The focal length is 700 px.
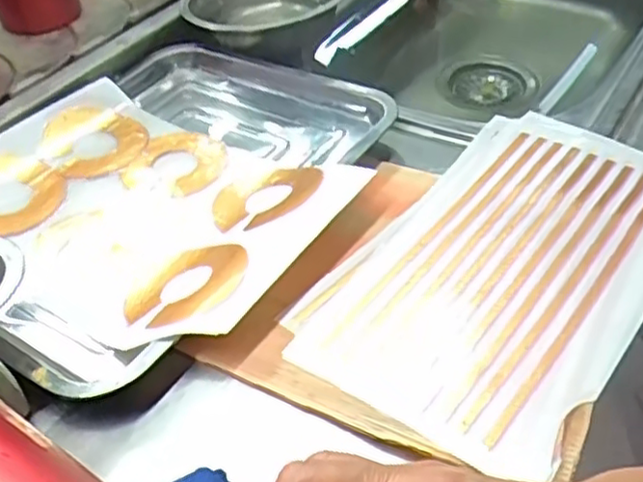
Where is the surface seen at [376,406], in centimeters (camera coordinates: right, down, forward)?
(2.9, 8.8, 37.1)

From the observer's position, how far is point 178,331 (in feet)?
1.327

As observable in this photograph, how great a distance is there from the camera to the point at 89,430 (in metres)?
0.395

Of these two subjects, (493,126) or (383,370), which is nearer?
(383,370)

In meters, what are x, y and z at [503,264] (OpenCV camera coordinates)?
(0.115, 0.015, 0.443)

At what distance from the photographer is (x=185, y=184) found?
54.7 cm

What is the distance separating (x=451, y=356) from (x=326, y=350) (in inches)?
2.79

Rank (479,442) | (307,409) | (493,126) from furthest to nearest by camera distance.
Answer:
(493,126), (307,409), (479,442)

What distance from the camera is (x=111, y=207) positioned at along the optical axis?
0.517 metres

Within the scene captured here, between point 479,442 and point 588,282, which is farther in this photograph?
point 588,282

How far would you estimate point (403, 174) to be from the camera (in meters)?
0.534

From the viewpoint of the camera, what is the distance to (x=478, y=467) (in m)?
0.338

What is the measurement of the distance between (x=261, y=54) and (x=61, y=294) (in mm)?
355

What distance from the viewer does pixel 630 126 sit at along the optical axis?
54.3 cm

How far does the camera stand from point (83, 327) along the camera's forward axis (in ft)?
1.432

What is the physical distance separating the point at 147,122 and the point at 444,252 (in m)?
0.300

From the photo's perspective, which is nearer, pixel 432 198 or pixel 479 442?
pixel 479 442

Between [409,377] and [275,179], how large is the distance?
0.696 ft

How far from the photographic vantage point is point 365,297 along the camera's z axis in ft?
1.422

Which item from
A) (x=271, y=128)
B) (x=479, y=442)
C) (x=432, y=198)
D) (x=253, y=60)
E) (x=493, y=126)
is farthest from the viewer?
(x=253, y=60)

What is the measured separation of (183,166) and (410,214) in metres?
0.192

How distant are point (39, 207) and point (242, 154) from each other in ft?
0.537

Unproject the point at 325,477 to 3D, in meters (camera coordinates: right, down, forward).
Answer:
(0.001, 0.081, 0.238)
